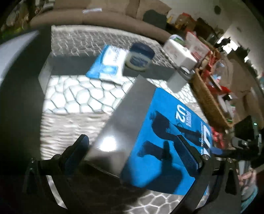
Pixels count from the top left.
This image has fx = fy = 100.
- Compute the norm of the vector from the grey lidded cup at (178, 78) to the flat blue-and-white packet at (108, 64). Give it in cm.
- 20.8 cm
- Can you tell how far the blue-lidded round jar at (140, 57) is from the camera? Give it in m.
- 0.260 m
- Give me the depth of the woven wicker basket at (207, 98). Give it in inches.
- 11.7 in
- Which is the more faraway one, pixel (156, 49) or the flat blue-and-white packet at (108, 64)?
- Pixel (156, 49)
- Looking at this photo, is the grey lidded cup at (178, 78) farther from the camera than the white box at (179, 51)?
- Nope
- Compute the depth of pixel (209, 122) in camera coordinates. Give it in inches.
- 12.7 in
